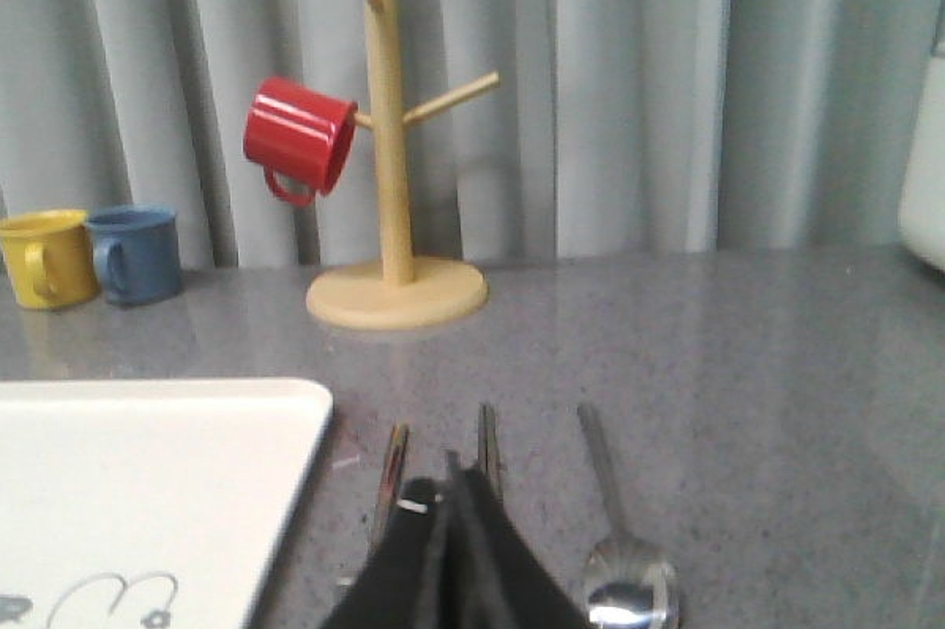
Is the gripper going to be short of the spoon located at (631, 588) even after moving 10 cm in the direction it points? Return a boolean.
True
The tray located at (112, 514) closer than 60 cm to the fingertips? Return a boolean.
True
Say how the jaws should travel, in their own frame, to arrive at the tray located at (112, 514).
15.7 cm left, then 14.5 cm down, then 21.6 cm forward.
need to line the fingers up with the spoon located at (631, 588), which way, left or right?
Right.
